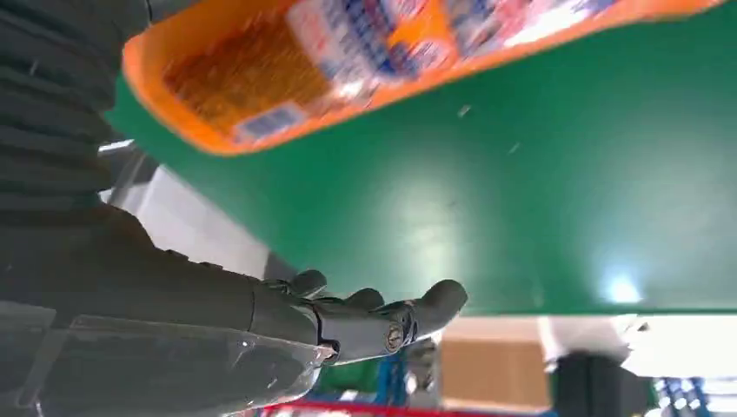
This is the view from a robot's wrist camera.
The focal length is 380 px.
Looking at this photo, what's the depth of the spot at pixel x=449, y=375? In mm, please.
801

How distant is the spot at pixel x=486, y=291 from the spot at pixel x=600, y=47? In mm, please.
379

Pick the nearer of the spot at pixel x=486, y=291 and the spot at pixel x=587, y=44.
spot at pixel x=587, y=44

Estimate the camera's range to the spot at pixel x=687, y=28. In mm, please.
181

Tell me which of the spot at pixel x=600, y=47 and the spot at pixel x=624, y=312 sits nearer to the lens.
spot at pixel x=600, y=47

